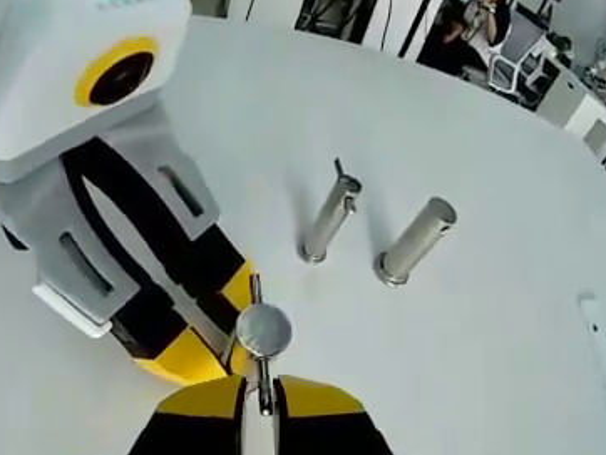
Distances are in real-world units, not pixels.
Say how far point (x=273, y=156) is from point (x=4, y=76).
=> 222 millimeters
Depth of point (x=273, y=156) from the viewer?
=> 273 millimeters
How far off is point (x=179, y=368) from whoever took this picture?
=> 118 millimeters
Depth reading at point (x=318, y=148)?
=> 297 millimeters
